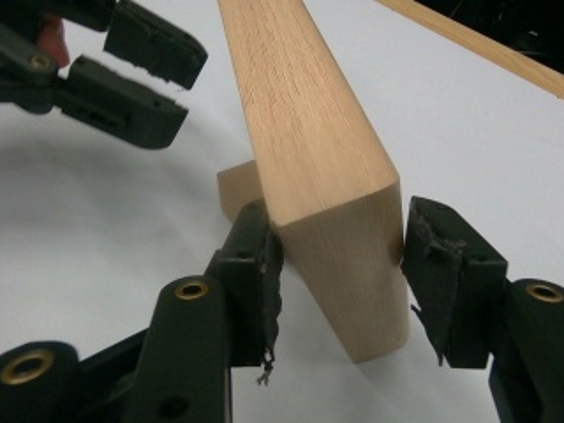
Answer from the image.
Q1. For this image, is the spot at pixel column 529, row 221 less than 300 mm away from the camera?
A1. yes

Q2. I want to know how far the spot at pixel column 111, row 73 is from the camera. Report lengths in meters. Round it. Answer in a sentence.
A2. The distance between the lens and the spot at pixel column 111, row 73 is 0.14 m.

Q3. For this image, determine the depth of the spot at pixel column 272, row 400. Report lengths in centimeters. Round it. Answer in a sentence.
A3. The camera is separated from the spot at pixel column 272, row 400 by 16 cm.

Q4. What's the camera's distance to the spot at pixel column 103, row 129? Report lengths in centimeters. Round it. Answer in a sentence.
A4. The spot at pixel column 103, row 129 has a depth from the camera of 15 cm.

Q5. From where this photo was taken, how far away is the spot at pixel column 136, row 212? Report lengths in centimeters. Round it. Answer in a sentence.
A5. Relative to the camera, the spot at pixel column 136, row 212 sits at a depth of 22 cm.

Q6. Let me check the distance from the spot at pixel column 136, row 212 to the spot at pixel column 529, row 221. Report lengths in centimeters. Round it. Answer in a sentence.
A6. The Euclidean distance from the spot at pixel column 136, row 212 to the spot at pixel column 529, row 221 measures 24 cm.

